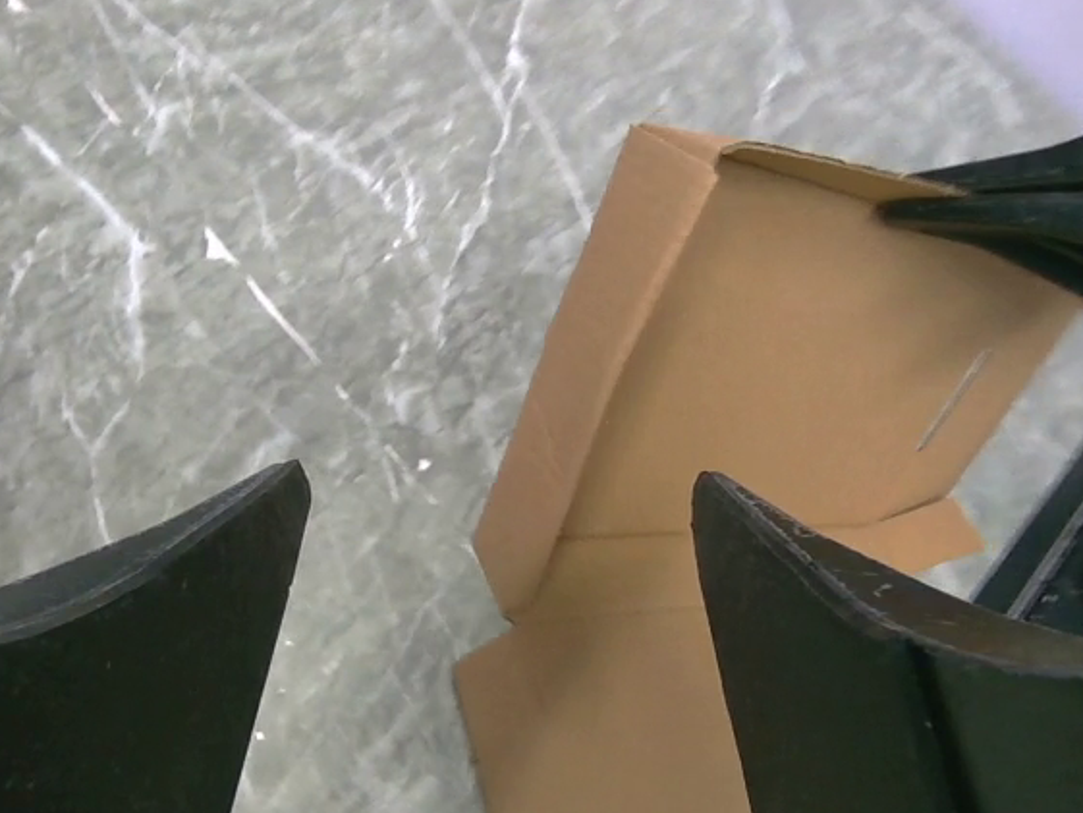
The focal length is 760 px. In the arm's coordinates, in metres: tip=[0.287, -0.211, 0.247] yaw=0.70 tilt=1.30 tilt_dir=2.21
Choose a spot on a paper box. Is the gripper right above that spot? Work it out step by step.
Paper box: at (753, 333)
Spot straight below the gripper: (410, 625)
Offset right in the picture ≈ 0.088 m
Offset up in the picture ≈ 0.070 m
Picture right, in the arm's axes = (cos(yaw), sin(yaw)) = (cos(0.70), sin(0.70)) = (0.765, 0.644)
Picture up, in the arm's axes = (-sin(yaw), cos(yaw)) = (-0.644, 0.765)
Move = offset right · picture right + offset up · picture up = 0.088 · (0.765, 0.644) + 0.070 · (-0.644, 0.765) = (0.022, 0.110) m
New position = tip + move = (0.287, -0.211) + (0.022, 0.110) = (0.309, -0.101) m
Length of the move = √(0.022² + 0.110²) = 0.112 m
Lined up (within 0.02 m)? 0.112 ≥ 0.02, so no
